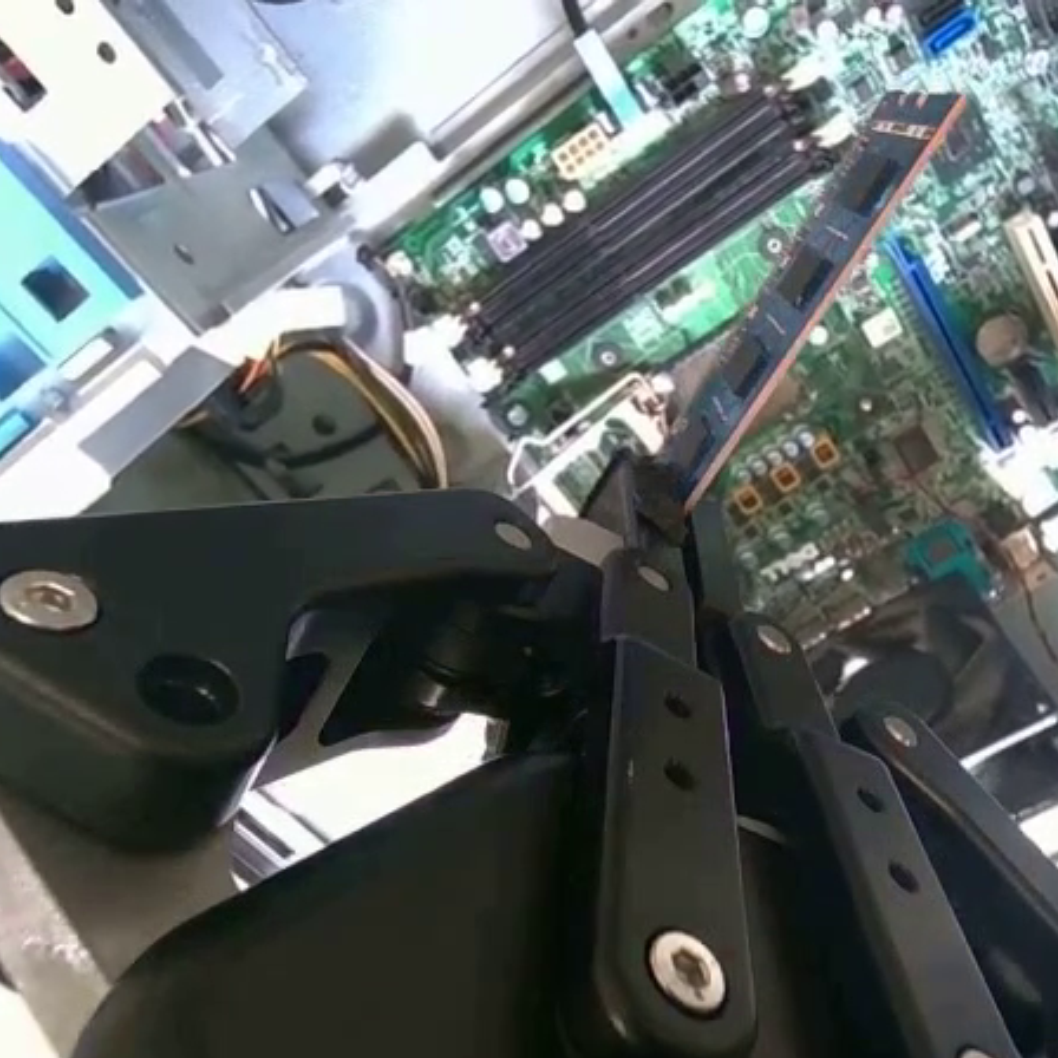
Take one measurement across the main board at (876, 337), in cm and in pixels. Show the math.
Actual size ≈ 23.9 cm
Edge pixels: (655, 44), (1018, 525)
Size in the image = √((1018 - 655)² + (525 - 44)²) = 603 px
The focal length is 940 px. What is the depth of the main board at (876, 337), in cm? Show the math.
Distance = focal length · actual size / size in the image = 940 · 23.9 / 603 = 37.3 cm
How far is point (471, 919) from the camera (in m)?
0.07
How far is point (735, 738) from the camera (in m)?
0.11
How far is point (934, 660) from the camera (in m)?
0.33
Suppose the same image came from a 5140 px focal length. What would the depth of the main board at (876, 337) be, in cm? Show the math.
Distance = focal length · actual size / size in the image = 5140 · 23.9 / 603 = 203.7 cm
